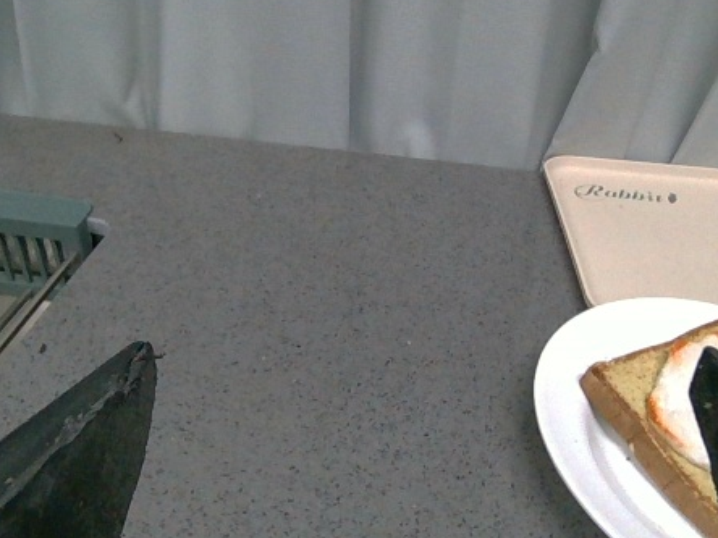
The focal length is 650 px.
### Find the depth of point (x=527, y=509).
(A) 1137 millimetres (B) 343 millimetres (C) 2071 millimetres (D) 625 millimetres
(B)

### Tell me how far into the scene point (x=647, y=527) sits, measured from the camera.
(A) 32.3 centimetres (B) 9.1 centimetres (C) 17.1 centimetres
(A)

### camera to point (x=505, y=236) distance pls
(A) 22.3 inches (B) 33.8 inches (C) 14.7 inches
(A)

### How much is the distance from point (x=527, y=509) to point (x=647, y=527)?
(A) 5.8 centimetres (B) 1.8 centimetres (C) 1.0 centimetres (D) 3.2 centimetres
(A)

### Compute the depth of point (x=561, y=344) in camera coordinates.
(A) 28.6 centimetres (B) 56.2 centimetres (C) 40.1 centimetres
(C)

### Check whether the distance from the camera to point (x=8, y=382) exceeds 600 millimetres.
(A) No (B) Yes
(A)

